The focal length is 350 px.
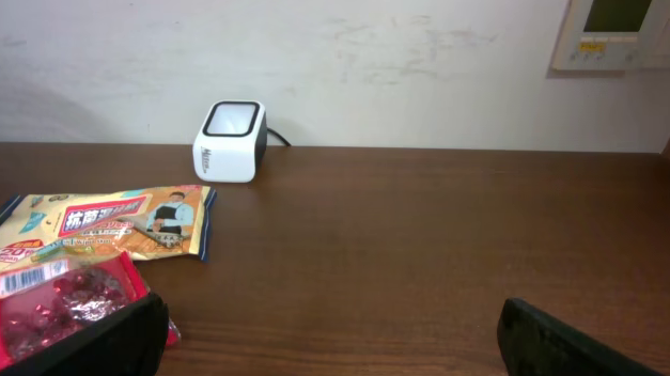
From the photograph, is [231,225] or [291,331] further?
[231,225]

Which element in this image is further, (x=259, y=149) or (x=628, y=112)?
(x=628, y=112)

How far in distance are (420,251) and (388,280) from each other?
61 millimetres

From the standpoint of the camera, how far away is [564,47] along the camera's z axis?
53.7 cm

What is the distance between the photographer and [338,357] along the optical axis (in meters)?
0.270

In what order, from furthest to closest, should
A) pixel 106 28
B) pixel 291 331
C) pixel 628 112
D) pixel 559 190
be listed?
pixel 628 112, pixel 106 28, pixel 559 190, pixel 291 331

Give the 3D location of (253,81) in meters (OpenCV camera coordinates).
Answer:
(-0.136, -0.179, 0.580)

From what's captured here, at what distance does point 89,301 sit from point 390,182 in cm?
38.6

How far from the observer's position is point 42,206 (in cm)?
38.3

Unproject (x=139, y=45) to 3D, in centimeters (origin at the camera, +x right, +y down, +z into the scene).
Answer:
(-31.7, -23.2, 55.4)

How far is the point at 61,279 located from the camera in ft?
0.885

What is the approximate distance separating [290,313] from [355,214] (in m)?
0.171

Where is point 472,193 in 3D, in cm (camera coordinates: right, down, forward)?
(19.4, 0.8, 49.1)

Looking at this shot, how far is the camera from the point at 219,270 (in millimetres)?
351

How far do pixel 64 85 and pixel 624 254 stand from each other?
0.851 m

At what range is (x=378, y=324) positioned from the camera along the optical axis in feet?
0.975

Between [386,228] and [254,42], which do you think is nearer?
[386,228]

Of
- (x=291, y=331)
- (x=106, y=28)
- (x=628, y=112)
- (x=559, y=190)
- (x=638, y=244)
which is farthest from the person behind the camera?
(x=628, y=112)

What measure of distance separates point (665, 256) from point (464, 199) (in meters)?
0.216

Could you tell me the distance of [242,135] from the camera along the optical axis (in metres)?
0.496

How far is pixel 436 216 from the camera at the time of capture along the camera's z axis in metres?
0.441

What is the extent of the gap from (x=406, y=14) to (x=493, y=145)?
0.913ft

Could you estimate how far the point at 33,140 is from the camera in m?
0.641
